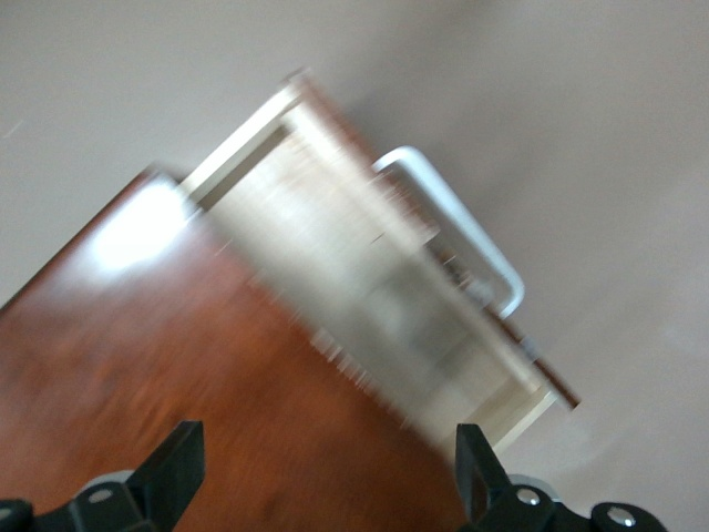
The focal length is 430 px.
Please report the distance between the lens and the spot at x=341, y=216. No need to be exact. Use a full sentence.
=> The depth of the spot at x=341, y=216 is 349 millimeters.
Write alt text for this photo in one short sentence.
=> A blurry, tilted view from above of a glossy reddish-brown wooden cabinet with its drawer pulled open, with black gripper fingers at the bottom edge.
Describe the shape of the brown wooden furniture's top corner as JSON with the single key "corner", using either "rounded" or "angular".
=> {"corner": "angular"}
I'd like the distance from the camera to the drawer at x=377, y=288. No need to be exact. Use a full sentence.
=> The depth of the drawer at x=377, y=288 is 361 millimeters.
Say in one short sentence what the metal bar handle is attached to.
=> The handle is attached to the front of the open drawer.
